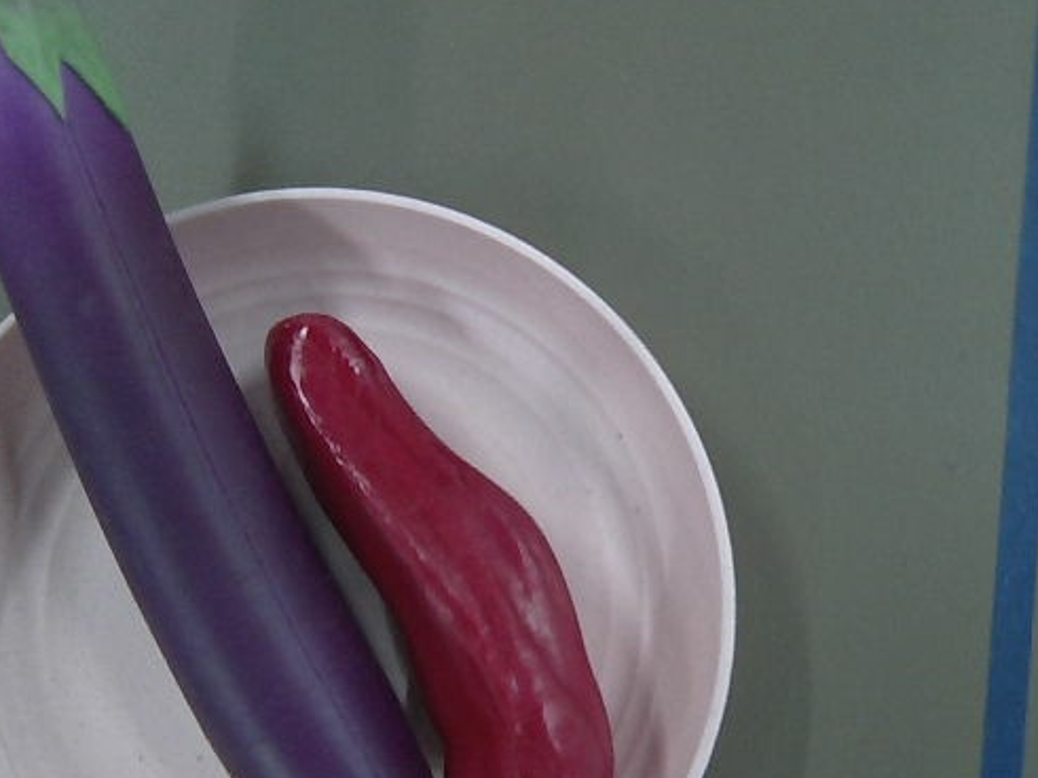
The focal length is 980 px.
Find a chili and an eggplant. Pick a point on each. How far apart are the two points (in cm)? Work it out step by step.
Chili: at (457, 605), depth ≈ 21.3 cm
Eggplant: at (195, 565), depth ≈ 20.6 cm
Difference in the image plane ≈ 5.5 cm
Depth difference = 21.3 - 20.6 = 0.7 cm
Total distance = sqrt(difference in the image plane^2 + depth difference^2) = sqrt(5.5^2 + 0.7^2) = 5.5 cm
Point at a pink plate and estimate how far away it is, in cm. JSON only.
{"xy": [702, 540], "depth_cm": 22.6}
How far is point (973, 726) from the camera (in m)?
0.243
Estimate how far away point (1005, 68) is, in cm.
26.6
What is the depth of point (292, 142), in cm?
27.2
